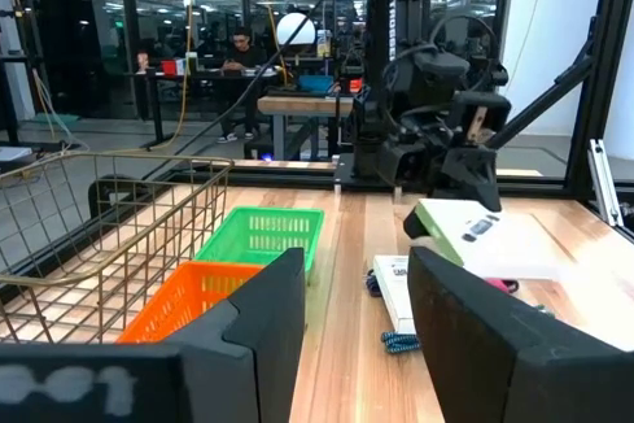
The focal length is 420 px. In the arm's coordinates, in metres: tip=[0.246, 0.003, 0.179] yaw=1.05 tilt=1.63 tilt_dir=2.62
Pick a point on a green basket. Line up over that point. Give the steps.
Green basket: at (261, 230)
Where the gripper would land: below the picture
Offset right in the picture: about -0.087 m
Offset up in the picture: about 0.394 m
Picture right, in the arm's axes = (cos(yaw), sin(yaw)) = (cos(1.05), sin(1.05)) = (0.498, 0.867)
Picture up, in the arm's axes = (-sin(yaw), cos(yaw)) = (-0.867, 0.498)
Move = offset right * picture right + offset up * picture up = -0.087 * (0.498, 0.867) + 0.394 * (-0.867, 0.498) = (-0.385, 0.121) m
New position = tip + move = (0.246, 0.003) + (-0.385, 0.121) = (-0.139, 0.124) m
Distance to move = sqrt((-0.385)^2 + 0.121^2) = 0.404 m
Lined up before moving (within 0.02 m)? 0.404 >= 0.02, so no
